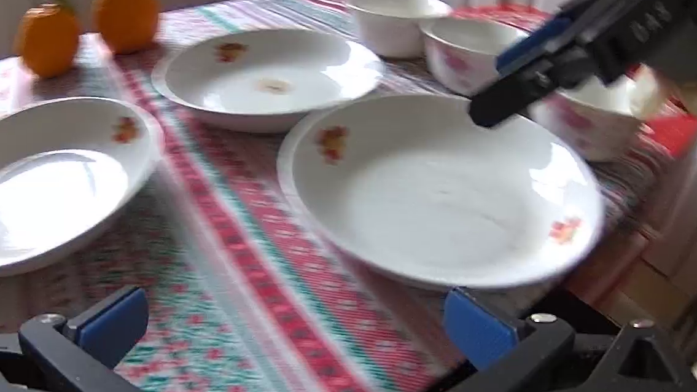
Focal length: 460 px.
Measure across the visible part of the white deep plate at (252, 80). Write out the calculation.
True size ≈ 17.6 cm
Edges: (153, 81), (379, 81)
Size in the image = 379 - 153 = 226 px
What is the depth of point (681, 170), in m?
0.637
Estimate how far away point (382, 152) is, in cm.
29.7
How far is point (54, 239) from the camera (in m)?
0.238
